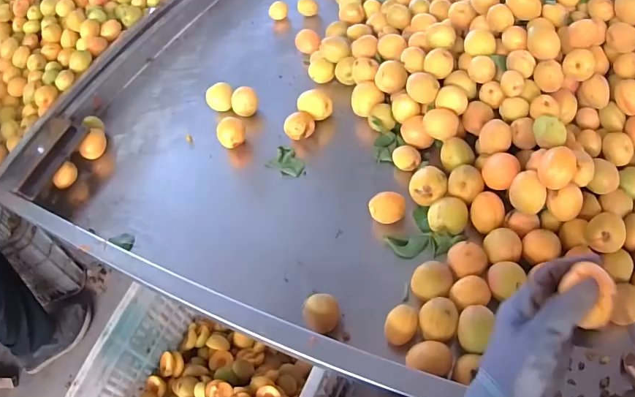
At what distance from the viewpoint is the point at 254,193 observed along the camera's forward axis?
62.1cm

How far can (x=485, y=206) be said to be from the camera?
0.482m

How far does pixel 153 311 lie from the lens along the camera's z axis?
29.75 inches

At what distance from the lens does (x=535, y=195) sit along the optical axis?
44.5 centimetres

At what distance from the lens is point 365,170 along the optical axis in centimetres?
60.4

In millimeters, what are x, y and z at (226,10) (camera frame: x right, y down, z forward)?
(-224, -468, 1029)

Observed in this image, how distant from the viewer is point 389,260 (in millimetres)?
509

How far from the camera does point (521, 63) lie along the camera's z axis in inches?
20.62

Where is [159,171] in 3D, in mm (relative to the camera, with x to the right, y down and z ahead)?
(-252, -44, 688)

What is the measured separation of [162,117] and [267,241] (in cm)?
36.7

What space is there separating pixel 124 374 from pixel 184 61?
0.636 m

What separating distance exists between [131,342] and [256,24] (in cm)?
72.2

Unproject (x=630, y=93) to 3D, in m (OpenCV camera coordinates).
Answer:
(0.401, -0.138, 0.464)

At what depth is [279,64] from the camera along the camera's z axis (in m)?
0.824

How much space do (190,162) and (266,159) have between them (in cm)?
12.5

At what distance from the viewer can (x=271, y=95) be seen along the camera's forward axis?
2.492 feet
